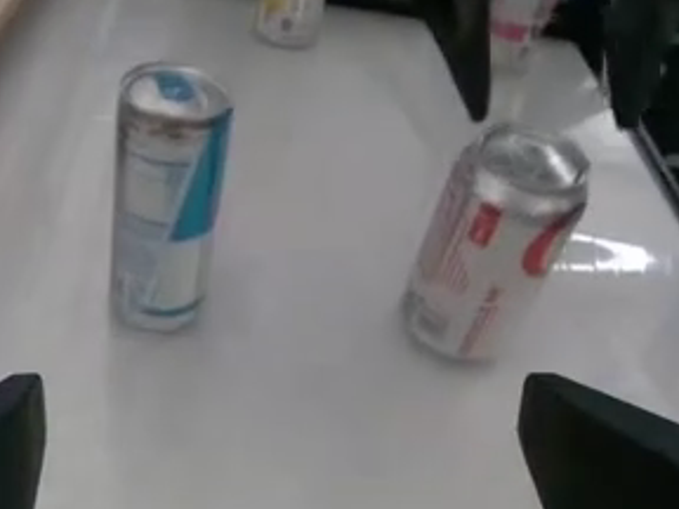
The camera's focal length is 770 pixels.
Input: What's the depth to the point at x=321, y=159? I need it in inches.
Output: ~23.4 inches.
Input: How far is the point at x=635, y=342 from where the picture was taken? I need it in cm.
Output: ~52.1 centimetres.
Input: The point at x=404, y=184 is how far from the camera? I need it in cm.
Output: ~59.6 centimetres.
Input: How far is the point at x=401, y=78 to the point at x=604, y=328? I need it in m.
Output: ~0.318 metres.
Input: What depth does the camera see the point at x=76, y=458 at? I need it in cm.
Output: ~34.7 centimetres.
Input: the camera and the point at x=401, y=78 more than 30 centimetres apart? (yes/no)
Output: Yes.
